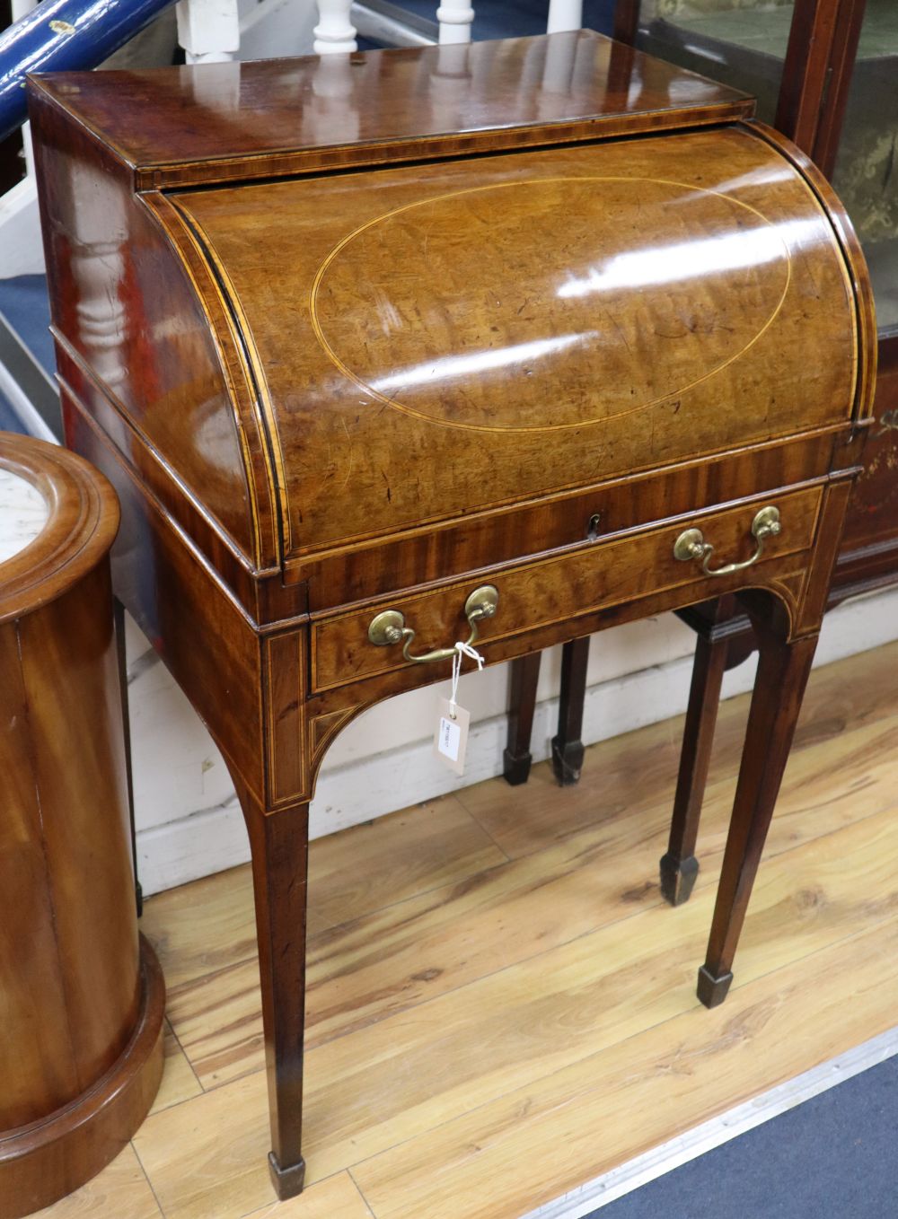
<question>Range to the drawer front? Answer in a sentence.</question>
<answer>The camera is separated from the drawer front by 203 cm.</answer>
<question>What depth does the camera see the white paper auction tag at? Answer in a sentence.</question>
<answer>The white paper auction tag is at a depth of 204 cm.</answer>
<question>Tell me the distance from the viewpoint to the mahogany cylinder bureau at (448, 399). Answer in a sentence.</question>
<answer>The camera is separated from the mahogany cylinder bureau at (448, 399) by 185 cm.</answer>
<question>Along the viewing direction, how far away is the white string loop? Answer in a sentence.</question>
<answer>Measured from the camera, the white string loop is 200 cm away.</answer>
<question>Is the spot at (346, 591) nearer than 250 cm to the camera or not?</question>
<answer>Yes.</answer>
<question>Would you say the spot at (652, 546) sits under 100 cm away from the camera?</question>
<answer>No.</answer>
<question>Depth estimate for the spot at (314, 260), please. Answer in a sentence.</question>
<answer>From the look of it, the spot at (314, 260) is 183 cm from the camera.</answer>
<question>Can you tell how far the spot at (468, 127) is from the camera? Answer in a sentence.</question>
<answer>Looking through the camera, the spot at (468, 127) is about 200 cm away.</answer>
